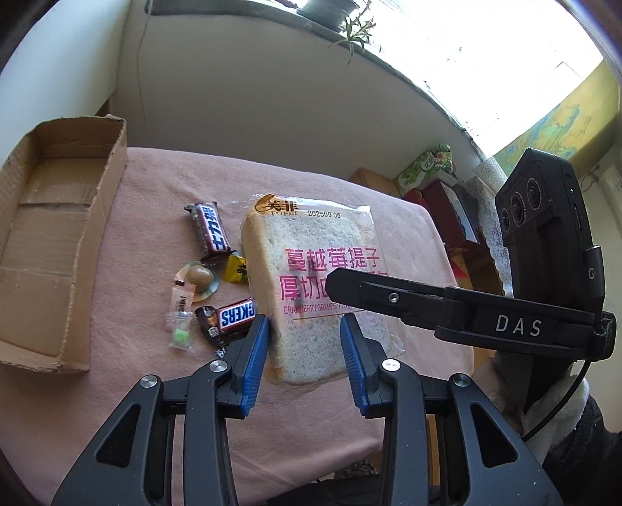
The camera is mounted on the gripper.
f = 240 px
Input: what depth is pixel (391, 304) at
[mm] Tell me briefly.
Output: It's 106 mm away.
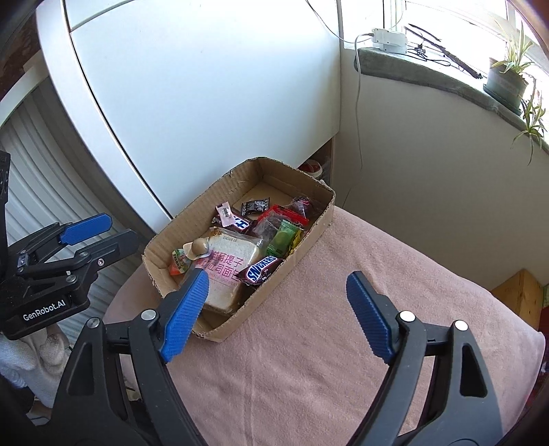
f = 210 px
Input: what depth is pixel (328, 178) at
[mm] Tell me briefly.
Output: It's 884 mm away.
